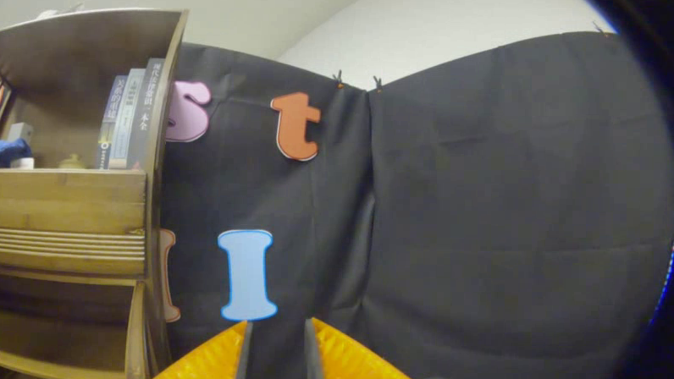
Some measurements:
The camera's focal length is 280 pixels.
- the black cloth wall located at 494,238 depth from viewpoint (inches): 24.0
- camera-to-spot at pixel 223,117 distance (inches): 28.6
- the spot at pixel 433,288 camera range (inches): 27.4
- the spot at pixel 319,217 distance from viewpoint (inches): 32.8
